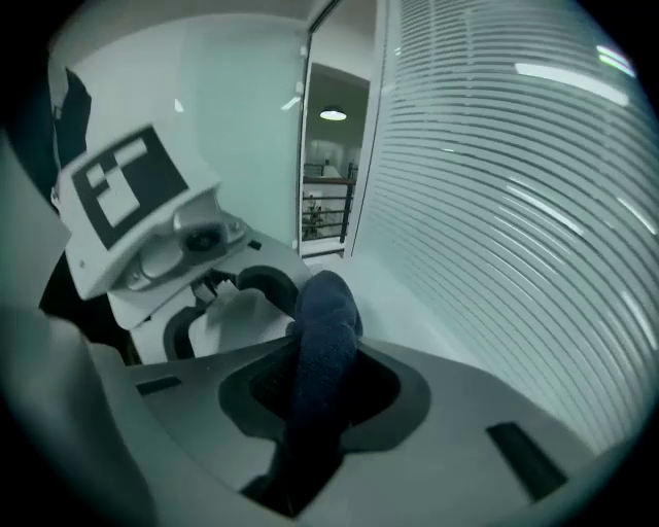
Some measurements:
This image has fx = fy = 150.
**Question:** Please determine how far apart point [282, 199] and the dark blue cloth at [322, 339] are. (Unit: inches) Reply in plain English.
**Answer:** The Euclidean distance from point [282, 199] to the dark blue cloth at [322, 339] measures 52.2 inches.

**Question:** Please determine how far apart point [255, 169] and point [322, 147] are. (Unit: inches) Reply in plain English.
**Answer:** The Euclidean distance from point [255, 169] to point [322, 147] measures 81.6 inches.

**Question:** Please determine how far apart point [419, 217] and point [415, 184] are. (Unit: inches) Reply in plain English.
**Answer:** The Euclidean distance from point [419, 217] to point [415, 184] measures 3.3 inches.

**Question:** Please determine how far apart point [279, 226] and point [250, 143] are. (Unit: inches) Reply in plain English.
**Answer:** The Euclidean distance from point [279, 226] to point [250, 143] measures 27.9 inches.

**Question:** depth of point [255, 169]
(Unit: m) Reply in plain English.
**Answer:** The range from the camera to point [255, 169] is 1.004 metres.

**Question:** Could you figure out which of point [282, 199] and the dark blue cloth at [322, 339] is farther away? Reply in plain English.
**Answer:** Comparing the dark blue cloth at [322, 339] and point [282, 199], the more distant object is point [282, 199].

